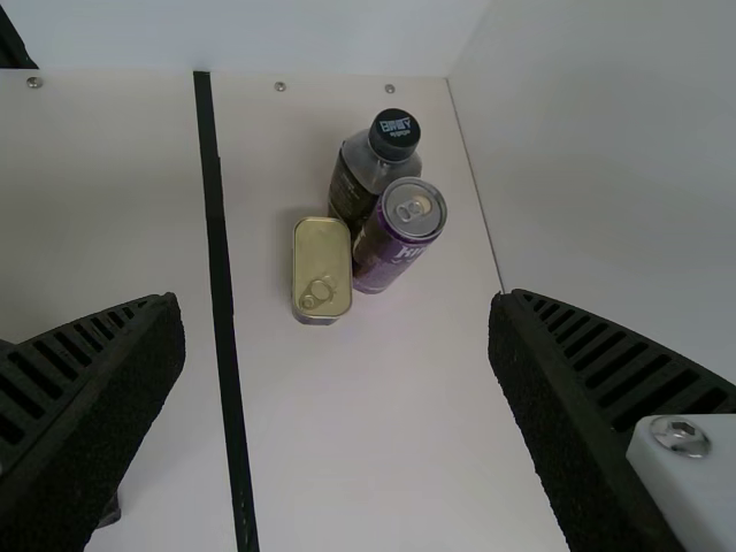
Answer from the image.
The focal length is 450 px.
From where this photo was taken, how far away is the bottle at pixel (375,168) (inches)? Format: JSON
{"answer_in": 14.9}

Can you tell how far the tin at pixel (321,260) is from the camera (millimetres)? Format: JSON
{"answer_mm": 434}

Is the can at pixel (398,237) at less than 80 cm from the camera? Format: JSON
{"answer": true}

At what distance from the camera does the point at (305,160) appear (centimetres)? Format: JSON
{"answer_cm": 51.9}

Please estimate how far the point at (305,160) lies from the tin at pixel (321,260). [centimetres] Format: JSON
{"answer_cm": 14.7}

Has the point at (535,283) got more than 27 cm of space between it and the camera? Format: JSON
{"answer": true}

